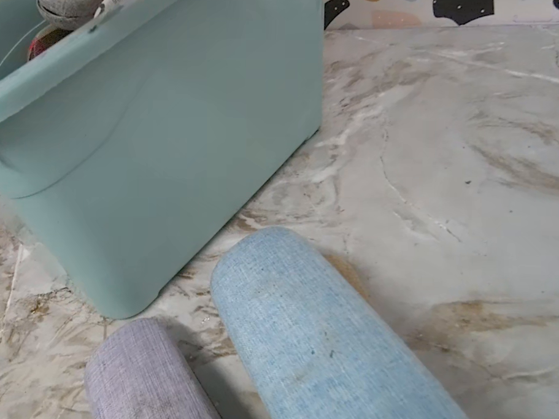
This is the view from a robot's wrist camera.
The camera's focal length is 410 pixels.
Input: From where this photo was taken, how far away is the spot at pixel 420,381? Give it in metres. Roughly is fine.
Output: The spot at pixel 420,381 sits about 0.16 metres away.
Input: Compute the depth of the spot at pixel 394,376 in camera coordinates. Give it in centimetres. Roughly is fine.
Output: 16 centimetres or so.
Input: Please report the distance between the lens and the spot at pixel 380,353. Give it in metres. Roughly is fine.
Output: It's about 0.17 metres away.
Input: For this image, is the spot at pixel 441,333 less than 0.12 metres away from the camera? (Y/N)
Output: N
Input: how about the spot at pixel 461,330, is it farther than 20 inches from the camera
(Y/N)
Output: N
